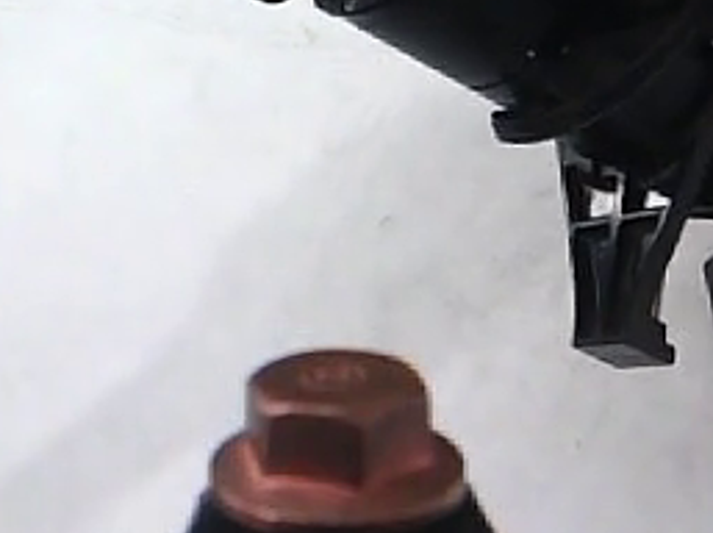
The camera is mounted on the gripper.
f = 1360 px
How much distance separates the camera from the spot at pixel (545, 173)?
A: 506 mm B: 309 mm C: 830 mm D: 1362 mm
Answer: A: 506 mm
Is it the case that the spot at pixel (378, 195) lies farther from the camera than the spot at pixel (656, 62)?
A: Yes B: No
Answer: A: Yes
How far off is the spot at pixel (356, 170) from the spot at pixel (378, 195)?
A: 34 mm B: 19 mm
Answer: B: 19 mm
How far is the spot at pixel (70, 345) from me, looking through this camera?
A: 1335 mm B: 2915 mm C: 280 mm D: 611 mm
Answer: D: 611 mm
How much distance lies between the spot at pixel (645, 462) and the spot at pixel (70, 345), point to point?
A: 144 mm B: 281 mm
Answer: B: 281 mm
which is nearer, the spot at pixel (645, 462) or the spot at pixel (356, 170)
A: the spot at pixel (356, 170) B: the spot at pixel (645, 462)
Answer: B: the spot at pixel (645, 462)
